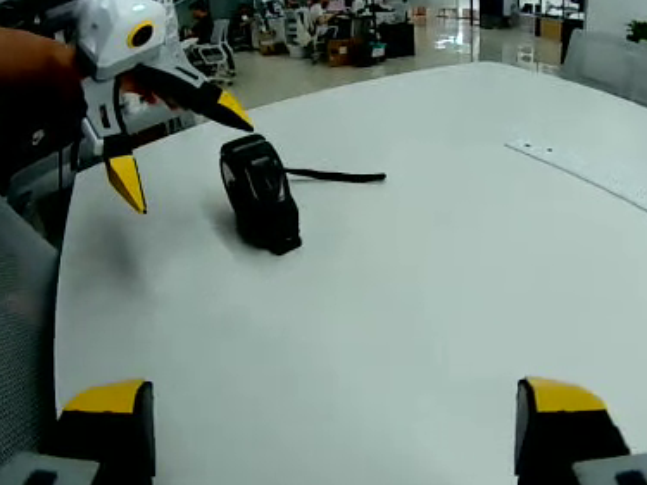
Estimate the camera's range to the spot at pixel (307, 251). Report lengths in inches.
About 12.6 inches.
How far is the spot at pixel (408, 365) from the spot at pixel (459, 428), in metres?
About 0.055 metres.
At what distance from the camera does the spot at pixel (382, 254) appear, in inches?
About 12.1 inches.
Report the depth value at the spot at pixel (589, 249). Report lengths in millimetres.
About 275 millimetres.
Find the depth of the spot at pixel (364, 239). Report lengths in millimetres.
About 326 millimetres.
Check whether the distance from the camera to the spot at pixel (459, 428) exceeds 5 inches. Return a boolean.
True
